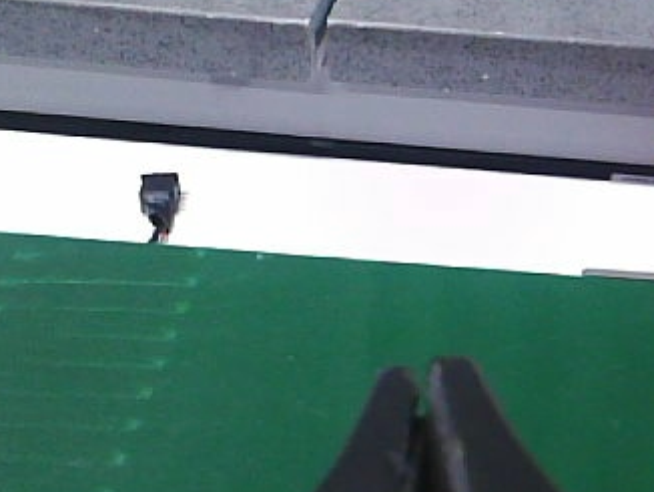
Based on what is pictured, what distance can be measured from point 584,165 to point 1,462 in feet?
1.213

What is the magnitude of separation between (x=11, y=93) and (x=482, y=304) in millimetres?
361

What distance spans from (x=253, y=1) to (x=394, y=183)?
0.433ft

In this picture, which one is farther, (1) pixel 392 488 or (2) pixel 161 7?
(2) pixel 161 7

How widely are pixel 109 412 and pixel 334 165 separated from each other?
0.881 feet

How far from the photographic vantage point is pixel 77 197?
582 millimetres

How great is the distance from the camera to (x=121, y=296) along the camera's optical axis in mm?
408

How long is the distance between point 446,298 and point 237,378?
0.089 metres

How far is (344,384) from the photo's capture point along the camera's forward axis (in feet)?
1.205

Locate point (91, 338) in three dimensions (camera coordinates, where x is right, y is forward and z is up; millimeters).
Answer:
(-89, 391, -34)

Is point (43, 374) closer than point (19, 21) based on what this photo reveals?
Yes

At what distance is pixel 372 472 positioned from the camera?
89mm

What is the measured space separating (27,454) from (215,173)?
0.889 ft

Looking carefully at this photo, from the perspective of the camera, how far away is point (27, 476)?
0.343 metres

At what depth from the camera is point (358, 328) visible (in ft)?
1.274

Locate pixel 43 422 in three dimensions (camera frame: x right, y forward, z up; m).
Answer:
(-0.097, 0.361, -0.060)

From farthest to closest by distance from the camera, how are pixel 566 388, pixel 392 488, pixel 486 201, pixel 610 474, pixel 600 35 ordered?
pixel 486 201 → pixel 600 35 → pixel 566 388 → pixel 610 474 → pixel 392 488

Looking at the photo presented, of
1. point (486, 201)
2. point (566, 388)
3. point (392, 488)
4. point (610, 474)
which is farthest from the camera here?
point (486, 201)

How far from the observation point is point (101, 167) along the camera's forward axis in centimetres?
60.4

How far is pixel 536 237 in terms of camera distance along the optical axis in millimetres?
537

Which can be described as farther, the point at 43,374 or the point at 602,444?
the point at 43,374

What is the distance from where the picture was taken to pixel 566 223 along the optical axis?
0.545 m

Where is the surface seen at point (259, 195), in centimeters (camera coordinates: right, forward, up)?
(-3.9, 57.5, 2.9)
